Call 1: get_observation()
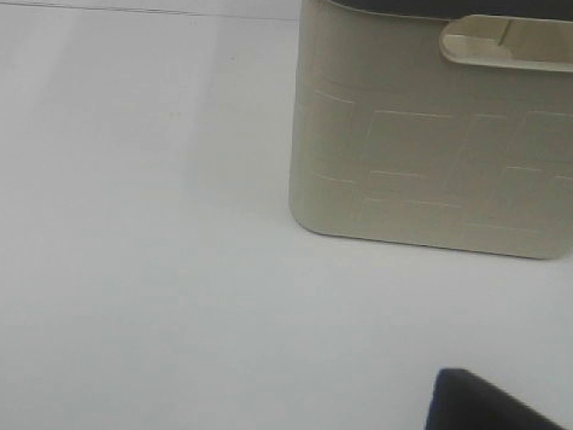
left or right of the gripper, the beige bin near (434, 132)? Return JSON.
{"estimate": "right"}

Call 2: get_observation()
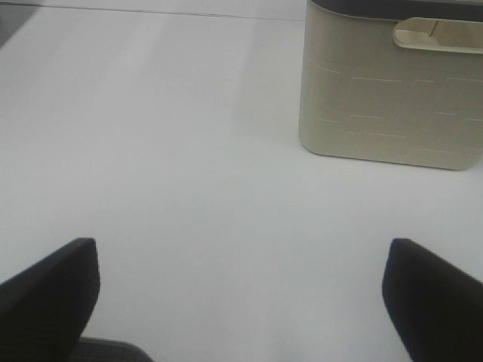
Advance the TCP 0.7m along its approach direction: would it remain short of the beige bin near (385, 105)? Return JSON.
{"estimate": false}

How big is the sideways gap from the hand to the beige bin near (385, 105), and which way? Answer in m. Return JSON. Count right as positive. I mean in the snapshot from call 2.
{"right_m": 0.151}

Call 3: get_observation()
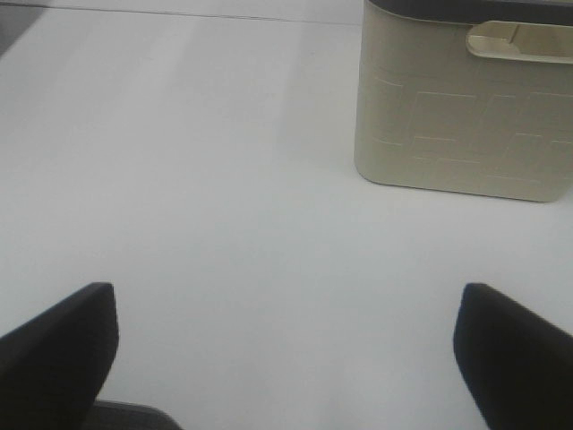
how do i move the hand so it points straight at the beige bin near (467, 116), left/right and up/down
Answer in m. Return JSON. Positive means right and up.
{"right_m": 0.156, "up_m": 0.003}

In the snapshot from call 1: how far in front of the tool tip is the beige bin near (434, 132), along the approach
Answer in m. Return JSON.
{"estimate_m": 0.268}

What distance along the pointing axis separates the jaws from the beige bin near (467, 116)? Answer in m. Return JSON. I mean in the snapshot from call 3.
{"estimate_m": 0.271}

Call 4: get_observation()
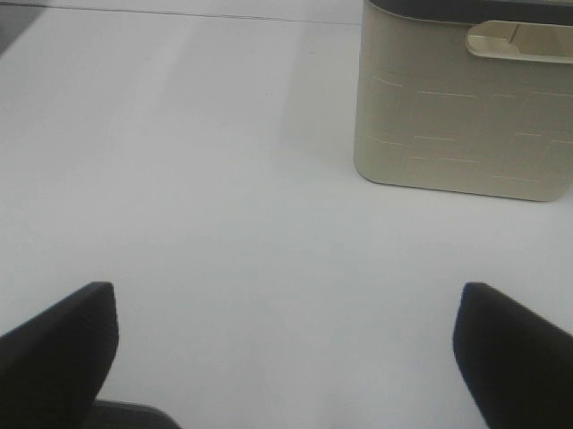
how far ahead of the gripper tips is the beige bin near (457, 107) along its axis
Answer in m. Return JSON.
{"estimate_m": 0.269}

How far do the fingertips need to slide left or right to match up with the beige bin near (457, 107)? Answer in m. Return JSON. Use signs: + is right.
{"right_m": 0.146}

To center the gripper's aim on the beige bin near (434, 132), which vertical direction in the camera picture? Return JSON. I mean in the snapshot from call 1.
{"estimate": "up"}

